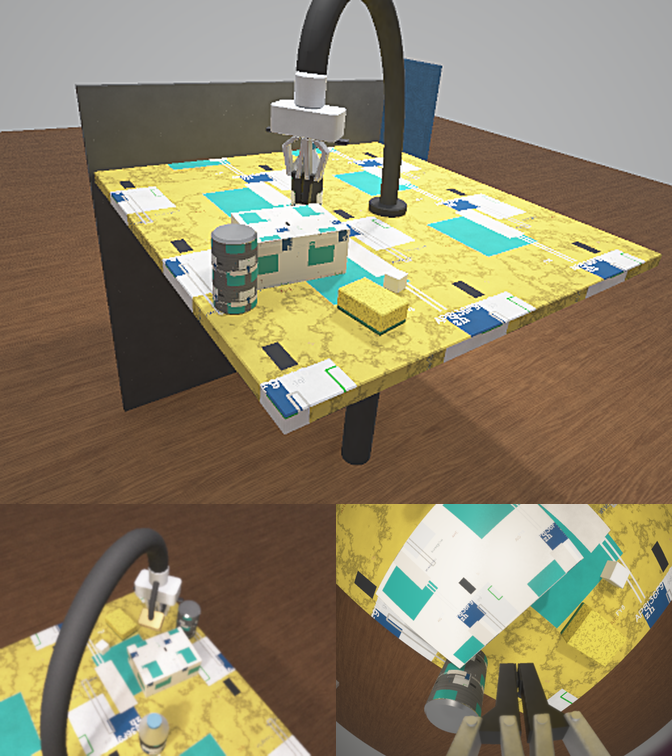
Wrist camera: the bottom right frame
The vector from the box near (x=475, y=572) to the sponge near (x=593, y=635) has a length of 18 centimetres.
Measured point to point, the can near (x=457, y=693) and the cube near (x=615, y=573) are 25 centimetres apart.
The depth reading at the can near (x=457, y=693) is 17 centimetres.
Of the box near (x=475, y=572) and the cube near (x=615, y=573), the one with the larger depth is the cube.
